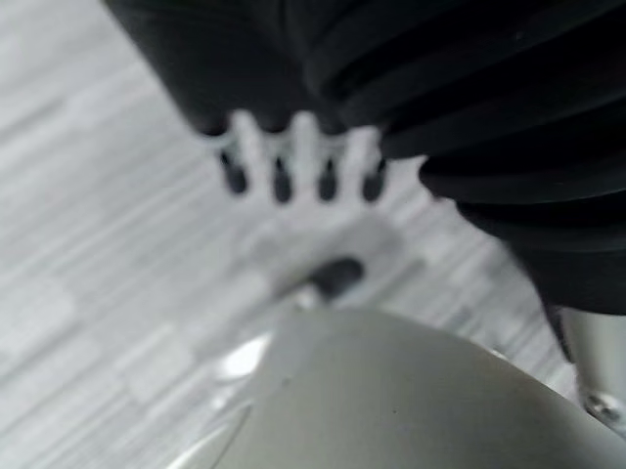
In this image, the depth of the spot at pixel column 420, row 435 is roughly 87 millimetres.
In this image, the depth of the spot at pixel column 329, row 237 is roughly 537 millimetres.
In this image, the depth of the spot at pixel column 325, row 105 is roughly 103 millimetres.
